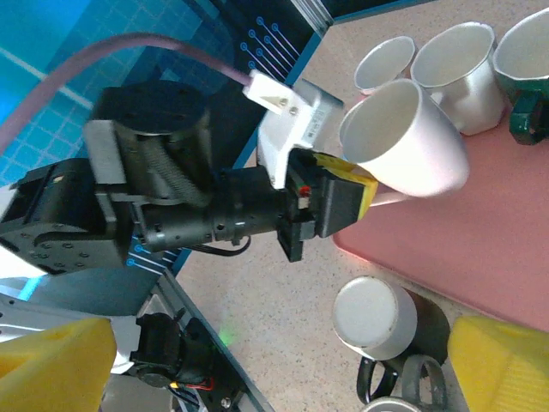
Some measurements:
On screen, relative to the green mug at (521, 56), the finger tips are lower.
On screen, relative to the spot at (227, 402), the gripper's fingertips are higher.
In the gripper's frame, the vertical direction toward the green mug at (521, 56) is up.
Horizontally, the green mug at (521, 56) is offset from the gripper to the right.
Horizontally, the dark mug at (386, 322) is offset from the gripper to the right.
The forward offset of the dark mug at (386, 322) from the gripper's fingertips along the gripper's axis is 0.146 m.
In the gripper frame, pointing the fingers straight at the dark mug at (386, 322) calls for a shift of 0.092 m right and 0.140 m down.
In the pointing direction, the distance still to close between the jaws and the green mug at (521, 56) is 0.279 m.
